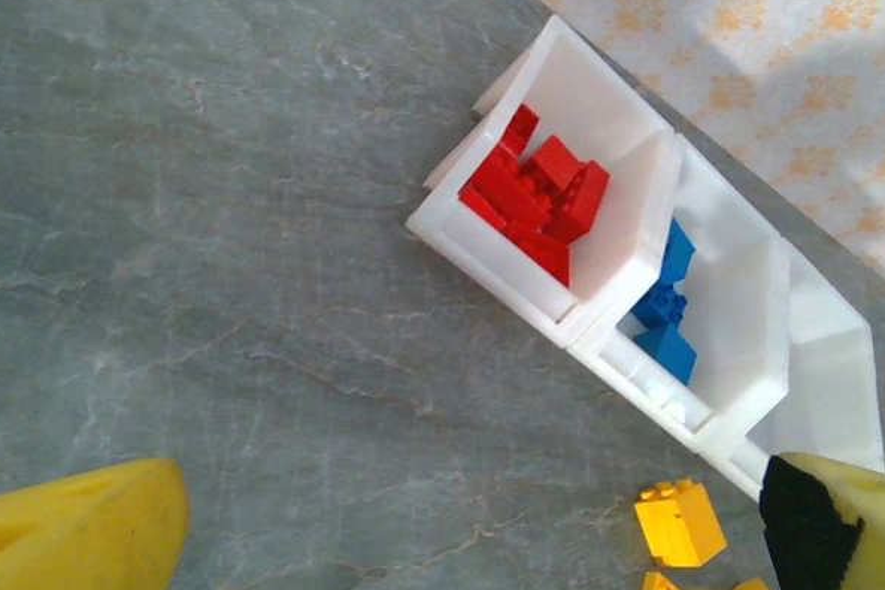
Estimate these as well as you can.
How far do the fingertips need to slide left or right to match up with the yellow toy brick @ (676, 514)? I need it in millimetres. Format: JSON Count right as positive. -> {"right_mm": 122}
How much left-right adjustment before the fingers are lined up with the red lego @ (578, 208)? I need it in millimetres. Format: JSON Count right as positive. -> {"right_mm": 72}
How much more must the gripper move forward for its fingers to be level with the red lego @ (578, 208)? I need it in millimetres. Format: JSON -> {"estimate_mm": 306}
